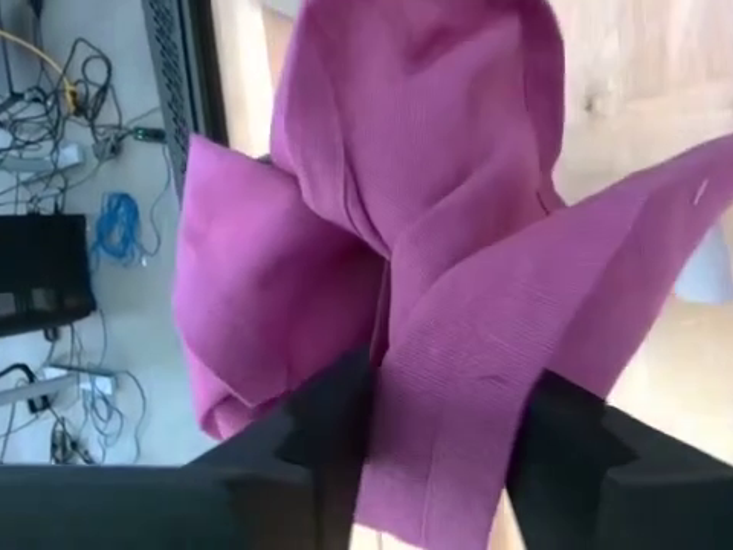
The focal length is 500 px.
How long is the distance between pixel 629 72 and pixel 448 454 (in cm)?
20.1

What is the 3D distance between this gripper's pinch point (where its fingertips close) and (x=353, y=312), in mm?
25

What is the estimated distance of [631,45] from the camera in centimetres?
20.9

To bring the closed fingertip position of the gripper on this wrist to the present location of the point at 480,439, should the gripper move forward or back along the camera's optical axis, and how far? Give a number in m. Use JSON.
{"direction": "back", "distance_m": 0.027}

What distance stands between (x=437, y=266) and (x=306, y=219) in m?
0.04

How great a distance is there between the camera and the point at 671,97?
0.663ft

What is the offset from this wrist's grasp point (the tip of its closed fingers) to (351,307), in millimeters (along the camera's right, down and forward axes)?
(-18, -12, 13)

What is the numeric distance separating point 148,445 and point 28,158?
140.8 centimetres

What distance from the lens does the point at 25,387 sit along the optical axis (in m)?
2.37

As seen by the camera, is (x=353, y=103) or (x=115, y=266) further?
(x=115, y=266)

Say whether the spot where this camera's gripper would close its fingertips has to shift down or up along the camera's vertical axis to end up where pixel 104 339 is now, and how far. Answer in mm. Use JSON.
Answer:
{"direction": "down", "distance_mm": 275}

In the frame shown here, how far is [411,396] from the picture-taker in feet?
0.28

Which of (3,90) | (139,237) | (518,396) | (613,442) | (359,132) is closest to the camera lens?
(613,442)

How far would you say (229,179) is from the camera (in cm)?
12.4

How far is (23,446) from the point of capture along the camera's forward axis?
9.798ft

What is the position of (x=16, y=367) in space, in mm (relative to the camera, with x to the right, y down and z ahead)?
(-1785, 472, 2565)

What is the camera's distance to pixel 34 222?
2.12m

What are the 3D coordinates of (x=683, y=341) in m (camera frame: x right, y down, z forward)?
(0.138, 0.029, 0.209)

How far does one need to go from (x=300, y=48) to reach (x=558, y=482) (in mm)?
94

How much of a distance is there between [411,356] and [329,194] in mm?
40

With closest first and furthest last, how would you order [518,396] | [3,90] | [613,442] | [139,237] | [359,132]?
[613,442] → [518,396] → [359,132] → [139,237] → [3,90]

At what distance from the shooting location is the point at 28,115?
2408 mm

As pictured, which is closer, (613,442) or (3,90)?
(613,442)

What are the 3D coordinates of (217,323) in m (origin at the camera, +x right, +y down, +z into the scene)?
(-0.036, 0.012, 0.120)

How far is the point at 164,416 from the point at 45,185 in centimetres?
124.6

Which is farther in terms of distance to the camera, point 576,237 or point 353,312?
point 353,312

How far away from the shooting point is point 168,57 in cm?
38.8
